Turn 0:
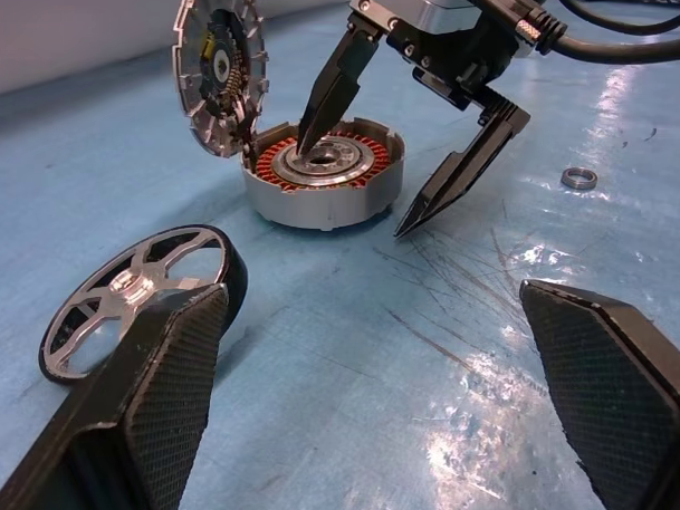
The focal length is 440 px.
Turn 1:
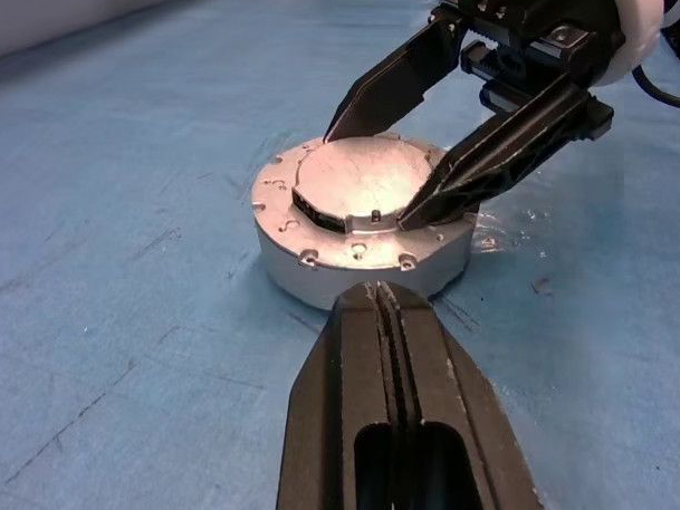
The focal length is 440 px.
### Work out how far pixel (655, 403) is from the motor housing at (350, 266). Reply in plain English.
Looks like 10.9 cm.

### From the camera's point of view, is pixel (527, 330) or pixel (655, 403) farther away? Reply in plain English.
Pixel (527, 330) is deeper.

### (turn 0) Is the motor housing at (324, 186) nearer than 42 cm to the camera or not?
Yes

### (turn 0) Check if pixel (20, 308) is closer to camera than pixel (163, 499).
No

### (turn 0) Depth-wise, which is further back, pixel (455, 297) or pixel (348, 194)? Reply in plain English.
It's pixel (348, 194).

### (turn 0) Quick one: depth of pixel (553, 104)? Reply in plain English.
I'd say 37.5 cm.

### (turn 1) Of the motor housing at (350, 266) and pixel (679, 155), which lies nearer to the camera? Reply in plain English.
The motor housing at (350, 266).

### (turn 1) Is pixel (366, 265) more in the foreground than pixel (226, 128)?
Yes

